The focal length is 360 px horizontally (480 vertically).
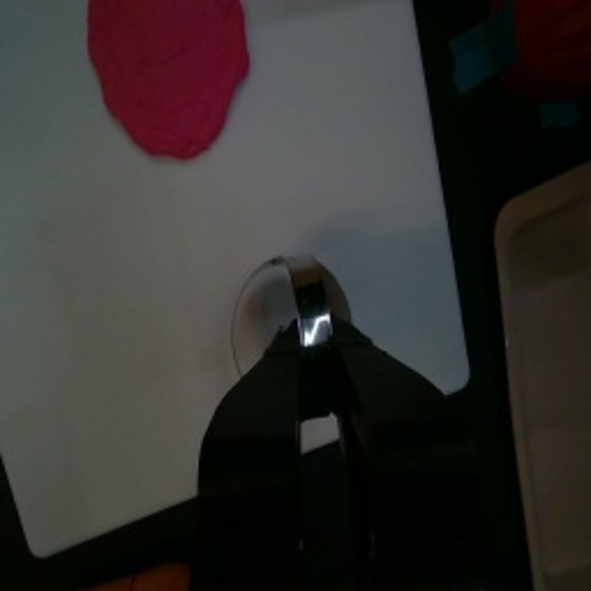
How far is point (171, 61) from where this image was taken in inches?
7.65

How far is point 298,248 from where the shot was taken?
0.710ft

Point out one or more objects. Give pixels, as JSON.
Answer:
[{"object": "white cutting board", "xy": [139, 349]}]
